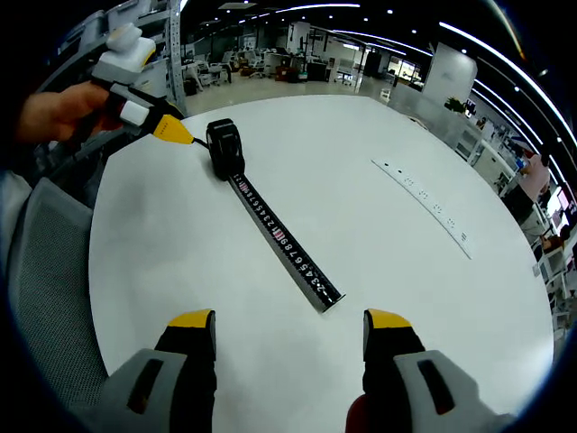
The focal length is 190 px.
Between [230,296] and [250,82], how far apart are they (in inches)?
188.48

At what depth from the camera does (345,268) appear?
21.9 cm

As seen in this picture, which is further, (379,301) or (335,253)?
(335,253)

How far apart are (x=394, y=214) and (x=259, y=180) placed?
0.23 m

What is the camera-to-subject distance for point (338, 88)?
3734 millimetres

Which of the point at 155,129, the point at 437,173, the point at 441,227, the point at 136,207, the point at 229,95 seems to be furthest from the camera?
the point at 229,95

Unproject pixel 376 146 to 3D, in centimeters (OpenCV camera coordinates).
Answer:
(21.2, -19.3, 42.0)

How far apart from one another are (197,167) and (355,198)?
28.1cm

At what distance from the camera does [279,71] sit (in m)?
3.50

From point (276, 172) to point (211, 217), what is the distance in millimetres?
132

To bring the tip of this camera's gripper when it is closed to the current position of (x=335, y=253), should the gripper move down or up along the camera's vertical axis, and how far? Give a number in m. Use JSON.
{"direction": "up", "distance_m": 0.025}

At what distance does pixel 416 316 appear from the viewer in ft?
0.60

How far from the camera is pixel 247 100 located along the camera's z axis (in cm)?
259.2

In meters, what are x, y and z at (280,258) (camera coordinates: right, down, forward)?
(-0.013, 0.040, 0.216)

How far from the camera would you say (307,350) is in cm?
16.0

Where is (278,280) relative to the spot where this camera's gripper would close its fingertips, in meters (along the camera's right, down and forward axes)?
(-0.019, 0.002, 0.077)

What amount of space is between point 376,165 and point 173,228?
39.0 centimetres

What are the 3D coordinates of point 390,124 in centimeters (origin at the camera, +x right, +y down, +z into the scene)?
(35.8, -35.6, 55.9)

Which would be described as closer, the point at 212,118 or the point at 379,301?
the point at 379,301

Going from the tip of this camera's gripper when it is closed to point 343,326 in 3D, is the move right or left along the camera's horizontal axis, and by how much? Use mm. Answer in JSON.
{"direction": "right", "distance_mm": 51}

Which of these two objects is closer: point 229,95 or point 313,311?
point 313,311

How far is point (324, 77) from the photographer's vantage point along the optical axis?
152.57 inches

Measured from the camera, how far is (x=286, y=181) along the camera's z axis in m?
0.30

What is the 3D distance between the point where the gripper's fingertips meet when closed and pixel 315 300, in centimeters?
6.7

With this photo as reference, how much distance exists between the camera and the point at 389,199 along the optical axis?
0.992 feet

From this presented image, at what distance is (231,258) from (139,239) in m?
0.15

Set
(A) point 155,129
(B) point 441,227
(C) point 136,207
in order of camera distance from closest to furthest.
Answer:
1. (A) point 155,129
2. (C) point 136,207
3. (B) point 441,227
